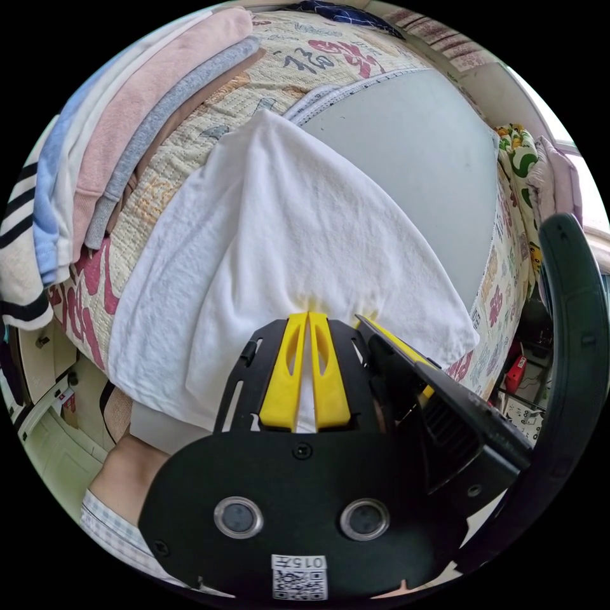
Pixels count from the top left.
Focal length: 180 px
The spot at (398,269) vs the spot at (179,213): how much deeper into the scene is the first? 7 cm more distance.
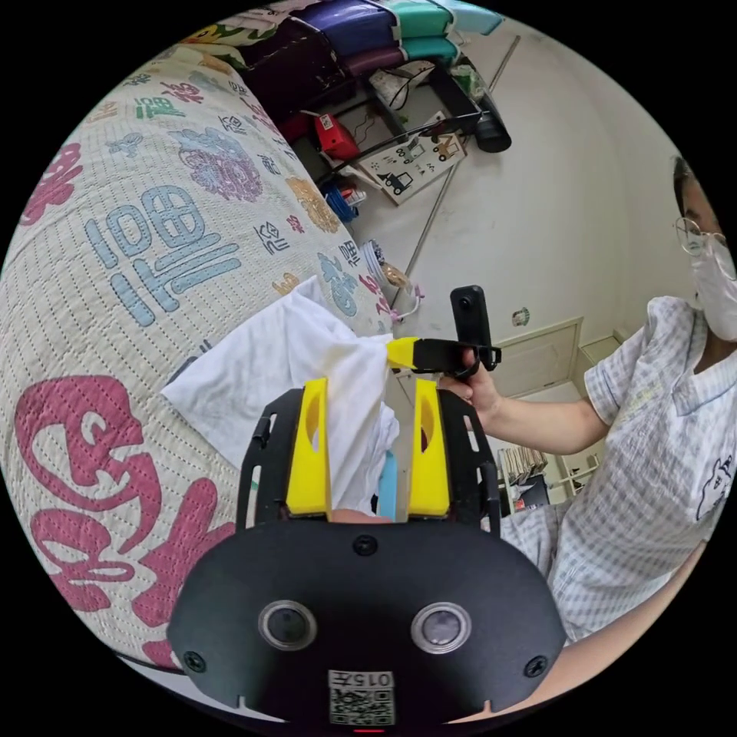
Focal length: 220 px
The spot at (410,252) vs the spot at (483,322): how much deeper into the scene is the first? 135 cm more distance.
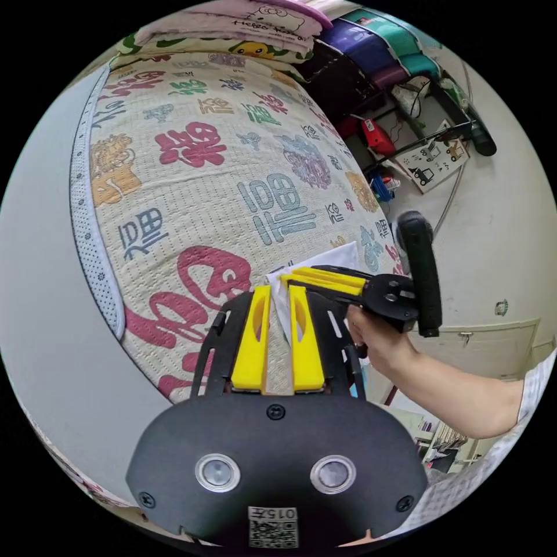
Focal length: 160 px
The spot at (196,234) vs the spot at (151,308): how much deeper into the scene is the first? 4 cm more distance.
